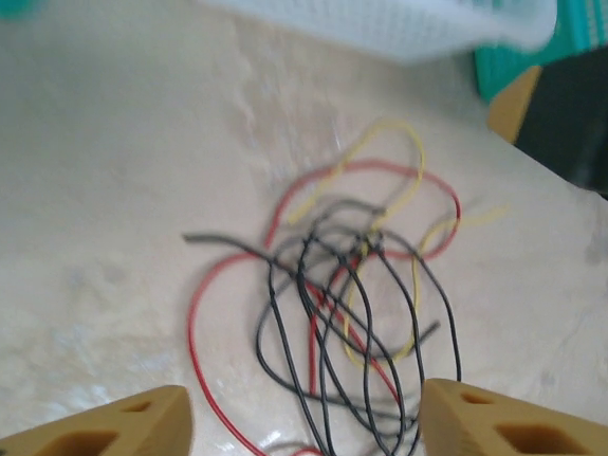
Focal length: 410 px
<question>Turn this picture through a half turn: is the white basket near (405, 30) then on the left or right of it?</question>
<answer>Left</answer>
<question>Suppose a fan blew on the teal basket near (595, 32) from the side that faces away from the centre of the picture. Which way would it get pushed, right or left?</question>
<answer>Left</answer>
